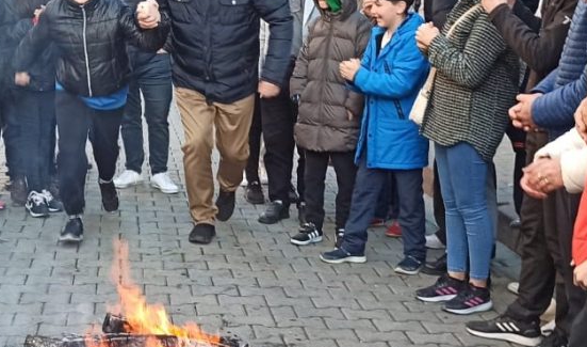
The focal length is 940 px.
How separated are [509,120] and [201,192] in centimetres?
265

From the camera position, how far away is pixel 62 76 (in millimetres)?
7289

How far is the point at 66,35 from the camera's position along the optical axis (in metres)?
7.22

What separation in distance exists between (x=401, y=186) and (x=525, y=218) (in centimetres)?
146

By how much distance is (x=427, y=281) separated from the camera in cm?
644

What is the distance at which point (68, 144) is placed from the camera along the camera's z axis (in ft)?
24.2

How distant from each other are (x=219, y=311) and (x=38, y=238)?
223 cm

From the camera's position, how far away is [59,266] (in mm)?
6533

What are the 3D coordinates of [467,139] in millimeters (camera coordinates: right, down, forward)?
(1045, -204, 5743)

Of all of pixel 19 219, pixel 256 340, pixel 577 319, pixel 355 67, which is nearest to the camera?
pixel 577 319

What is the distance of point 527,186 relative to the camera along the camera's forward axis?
12.8 feet

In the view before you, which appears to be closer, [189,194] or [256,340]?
[256,340]

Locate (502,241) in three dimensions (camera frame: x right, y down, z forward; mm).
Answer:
(1565, 513, 7138)

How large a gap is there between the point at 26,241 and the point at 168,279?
1491 millimetres

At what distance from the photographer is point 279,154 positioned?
8063 mm

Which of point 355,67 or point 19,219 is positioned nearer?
point 355,67

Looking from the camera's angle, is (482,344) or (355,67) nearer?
(482,344)

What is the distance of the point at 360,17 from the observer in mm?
7074

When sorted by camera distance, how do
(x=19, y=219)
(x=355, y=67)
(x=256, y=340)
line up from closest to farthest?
(x=256, y=340), (x=355, y=67), (x=19, y=219)

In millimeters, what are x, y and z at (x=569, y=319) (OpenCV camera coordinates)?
(1359, 721, 4692)

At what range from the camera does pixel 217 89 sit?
738cm

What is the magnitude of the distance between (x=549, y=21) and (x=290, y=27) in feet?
9.33

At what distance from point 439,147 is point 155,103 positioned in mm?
3902
